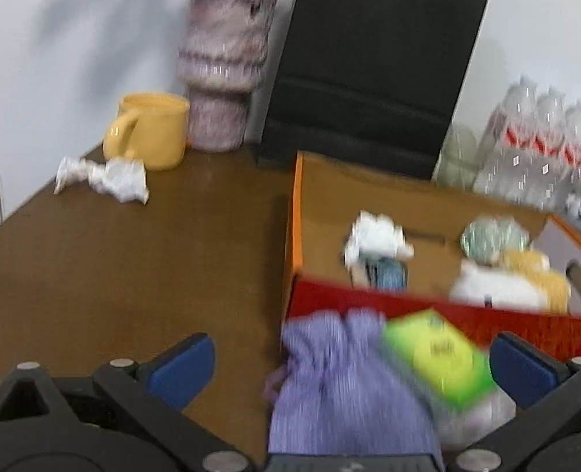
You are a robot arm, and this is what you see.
Roughly how far is the spot at pixel x=139, y=430 from the spot at pixel x=22, y=172 in the actual scene? Tell me briefly. Answer: Close to 887mm.
I'd like to know which is nearer the camera: the spot at pixel x=326, y=200 or the spot at pixel x=22, y=172. Answer in a sentence. Answer: The spot at pixel x=326, y=200 sits closer.
Please compare the spot at pixel x=139, y=430 and the spot at pixel x=45, y=211 and say which is nearer to the camera. Answer in a sentence. Answer: The closer one is the spot at pixel x=139, y=430.
